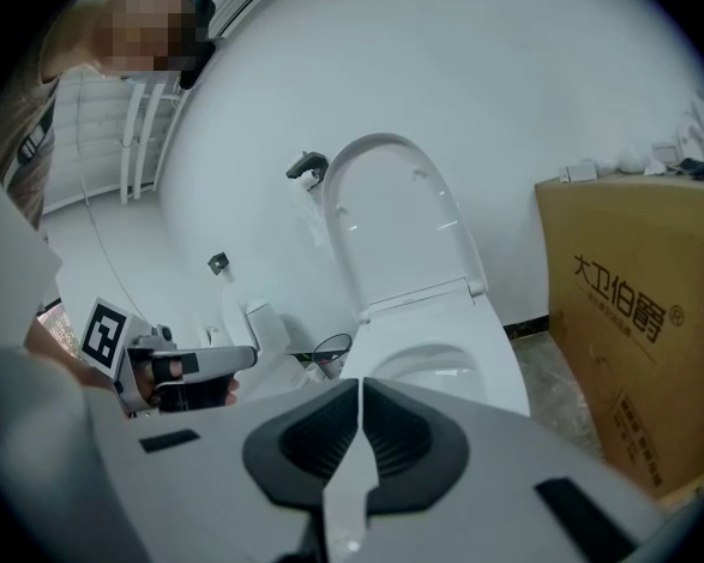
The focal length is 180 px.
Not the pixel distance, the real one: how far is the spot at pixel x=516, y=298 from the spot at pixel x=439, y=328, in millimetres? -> 546 millimetres
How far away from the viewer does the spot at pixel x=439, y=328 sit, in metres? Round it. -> 0.39 metres
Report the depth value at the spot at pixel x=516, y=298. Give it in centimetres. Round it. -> 61 centimetres
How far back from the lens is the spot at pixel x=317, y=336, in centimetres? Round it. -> 120 centimetres
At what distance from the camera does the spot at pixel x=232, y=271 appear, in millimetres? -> 1360 millimetres
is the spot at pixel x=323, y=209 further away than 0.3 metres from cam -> yes
